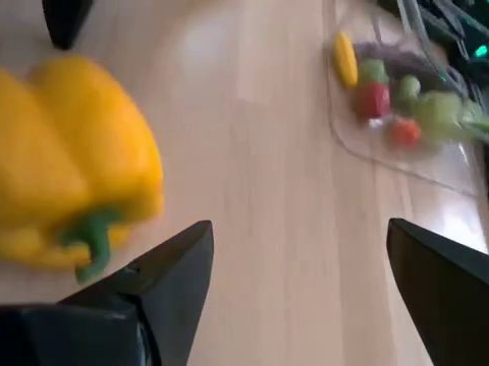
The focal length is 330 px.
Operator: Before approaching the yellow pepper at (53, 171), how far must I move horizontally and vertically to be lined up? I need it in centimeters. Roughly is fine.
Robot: left by 8, up by 2
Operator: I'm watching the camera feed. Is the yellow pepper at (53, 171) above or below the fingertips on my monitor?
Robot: above
